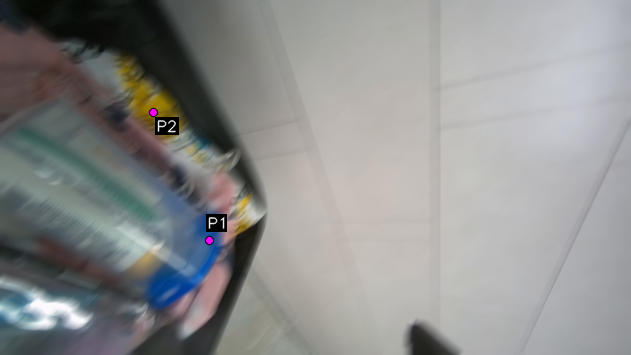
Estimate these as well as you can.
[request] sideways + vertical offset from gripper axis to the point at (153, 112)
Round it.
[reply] 12 centimeters to the left; 5 centimeters up.
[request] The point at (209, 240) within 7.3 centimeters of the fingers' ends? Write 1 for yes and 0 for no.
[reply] 0
